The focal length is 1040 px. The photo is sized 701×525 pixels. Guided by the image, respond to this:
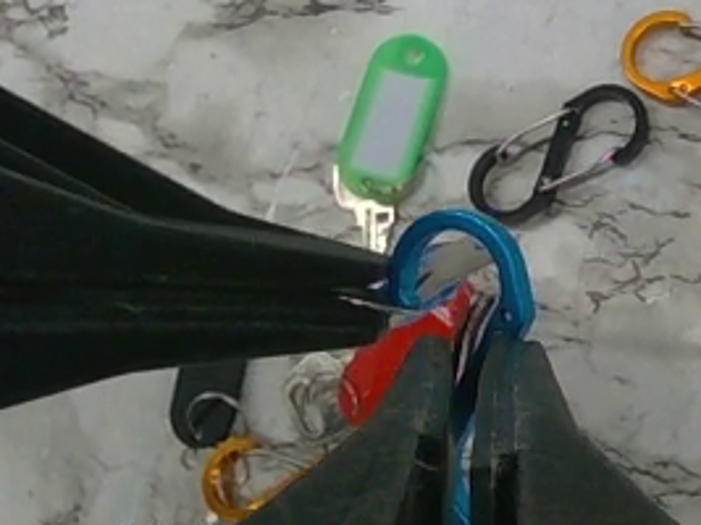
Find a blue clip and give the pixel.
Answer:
(473, 224)

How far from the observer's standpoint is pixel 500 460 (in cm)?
9.6

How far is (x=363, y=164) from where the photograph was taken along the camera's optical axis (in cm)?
28.8

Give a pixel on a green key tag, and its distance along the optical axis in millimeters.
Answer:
(395, 111), 288 millimeters

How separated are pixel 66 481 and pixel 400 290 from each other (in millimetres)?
203

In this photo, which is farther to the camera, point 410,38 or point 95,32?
point 95,32

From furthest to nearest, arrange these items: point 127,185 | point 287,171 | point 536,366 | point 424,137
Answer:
point 287,171
point 424,137
point 127,185
point 536,366

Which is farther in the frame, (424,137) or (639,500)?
(424,137)

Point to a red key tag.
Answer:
(395, 363)

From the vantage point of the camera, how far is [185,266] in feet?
0.466

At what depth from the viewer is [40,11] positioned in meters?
0.370

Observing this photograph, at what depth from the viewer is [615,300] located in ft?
0.838

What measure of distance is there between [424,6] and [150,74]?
9.6 cm

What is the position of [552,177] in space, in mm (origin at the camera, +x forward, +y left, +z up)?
(263, -52, 22)

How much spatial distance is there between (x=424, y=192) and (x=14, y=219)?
6.62 inches

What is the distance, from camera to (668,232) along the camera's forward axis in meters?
0.251

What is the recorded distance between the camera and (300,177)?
308 mm

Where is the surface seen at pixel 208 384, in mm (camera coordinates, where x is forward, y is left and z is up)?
(308, 39, -35)

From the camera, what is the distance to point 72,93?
1.171ft

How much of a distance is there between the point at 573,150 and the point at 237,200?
10.5cm
